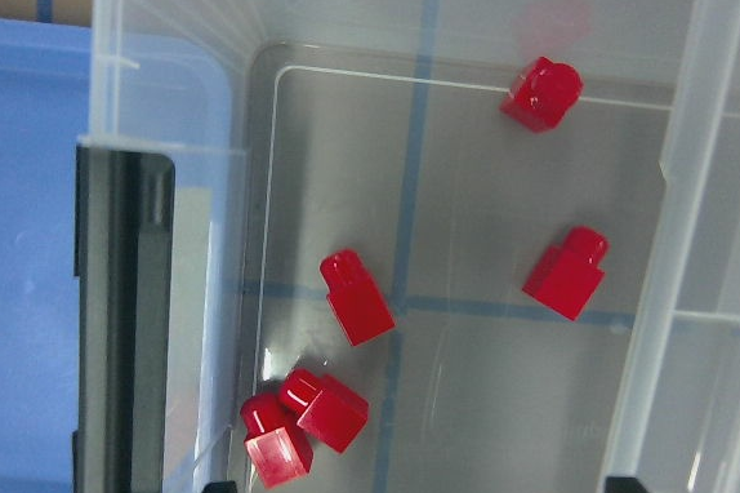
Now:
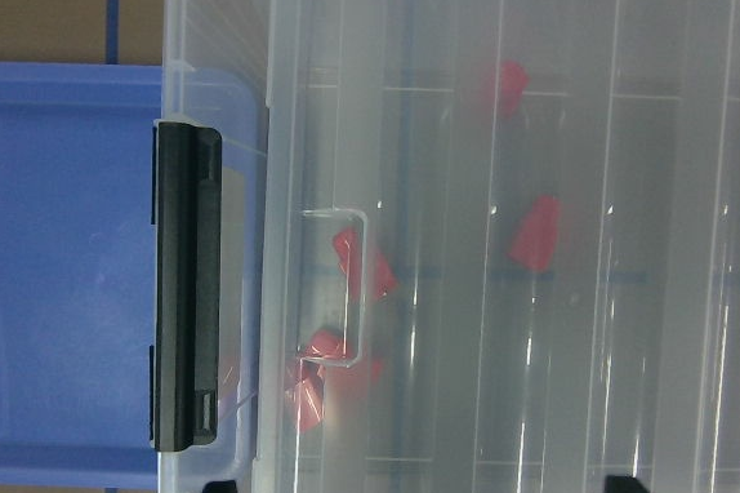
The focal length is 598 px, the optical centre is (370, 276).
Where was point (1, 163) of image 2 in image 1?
out of view
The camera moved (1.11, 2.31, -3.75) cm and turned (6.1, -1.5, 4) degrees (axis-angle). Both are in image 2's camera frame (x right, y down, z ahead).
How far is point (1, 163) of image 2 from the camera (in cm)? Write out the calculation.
Same point in image 1: out of view, so can't triangulate
Estimated depth ≈ 48.7 cm
